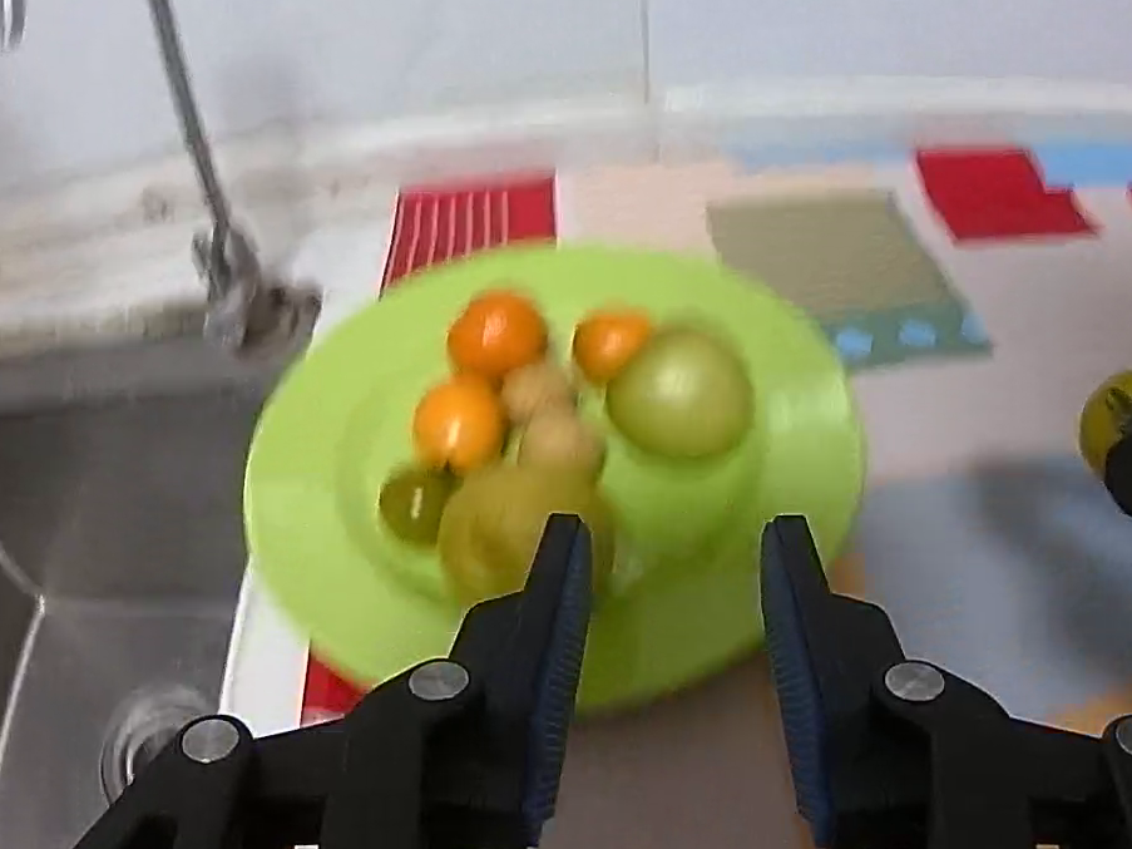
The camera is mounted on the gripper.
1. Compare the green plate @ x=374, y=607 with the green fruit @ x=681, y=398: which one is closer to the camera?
The green plate
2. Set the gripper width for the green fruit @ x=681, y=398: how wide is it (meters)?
0.045 m
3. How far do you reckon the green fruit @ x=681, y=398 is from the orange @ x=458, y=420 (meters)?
0.075 m
